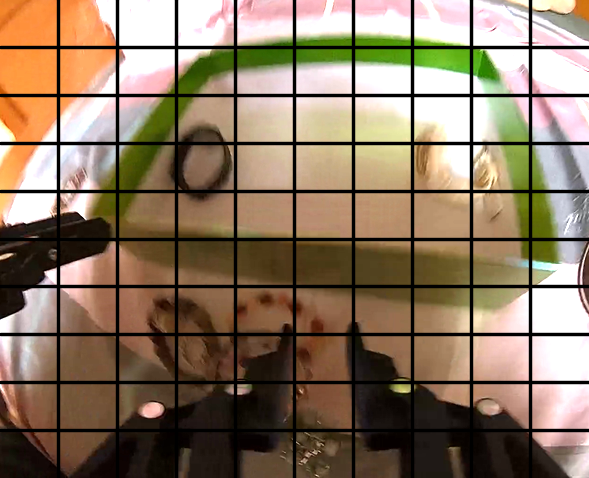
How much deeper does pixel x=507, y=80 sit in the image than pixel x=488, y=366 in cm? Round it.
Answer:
around 11 cm
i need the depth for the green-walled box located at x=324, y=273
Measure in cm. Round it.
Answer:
around 15 cm
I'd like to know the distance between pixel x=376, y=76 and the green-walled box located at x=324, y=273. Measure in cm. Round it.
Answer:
around 20 cm
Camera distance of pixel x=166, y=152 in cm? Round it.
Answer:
around 24 cm
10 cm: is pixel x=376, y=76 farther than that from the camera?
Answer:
yes
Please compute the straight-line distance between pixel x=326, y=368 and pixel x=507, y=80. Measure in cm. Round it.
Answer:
around 37 cm
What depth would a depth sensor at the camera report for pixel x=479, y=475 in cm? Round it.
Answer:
around 4 cm
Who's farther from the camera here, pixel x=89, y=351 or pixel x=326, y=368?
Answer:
pixel x=89, y=351
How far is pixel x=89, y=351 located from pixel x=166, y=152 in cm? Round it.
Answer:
around 19 cm
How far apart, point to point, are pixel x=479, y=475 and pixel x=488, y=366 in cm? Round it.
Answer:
around 12 cm
